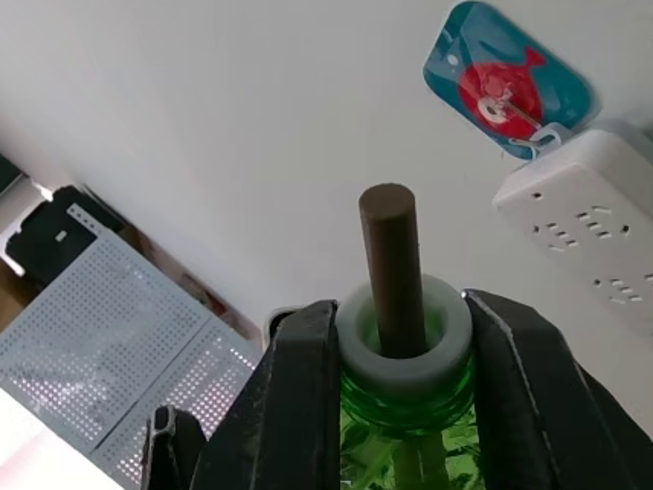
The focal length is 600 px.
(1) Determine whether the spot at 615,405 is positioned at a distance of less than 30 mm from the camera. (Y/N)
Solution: N
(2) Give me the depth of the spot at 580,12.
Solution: 216 mm
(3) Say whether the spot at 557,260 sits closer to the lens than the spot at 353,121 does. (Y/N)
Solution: Y
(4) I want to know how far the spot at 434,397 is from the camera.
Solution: 84 mm
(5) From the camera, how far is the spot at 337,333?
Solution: 88 mm
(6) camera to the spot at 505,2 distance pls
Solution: 234 mm
